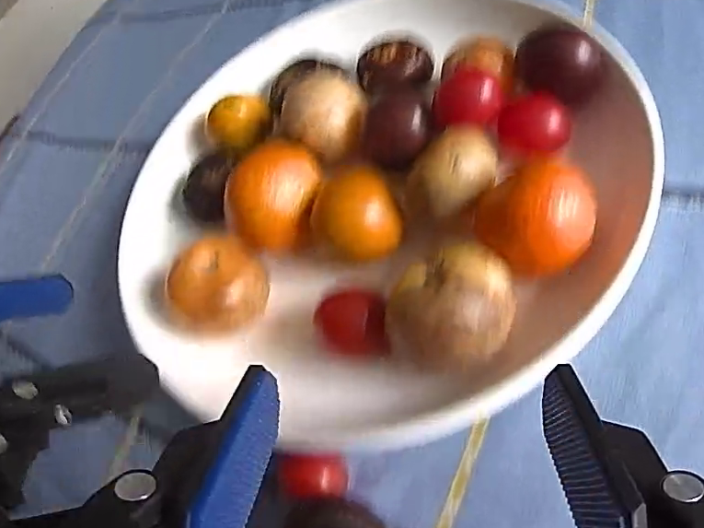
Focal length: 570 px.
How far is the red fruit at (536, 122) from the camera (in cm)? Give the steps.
Real span ≈ 3.2 cm
Endpoints: (497, 122), (571, 122)
Span in pixels = 571 − 497 = 74 px
Depth = focal length × real span ÷ span in pixels = 570 × 3.2 ÷ 74 = 24.6 cm
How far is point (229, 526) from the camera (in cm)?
8.1
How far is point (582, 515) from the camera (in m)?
0.087
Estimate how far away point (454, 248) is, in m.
0.200
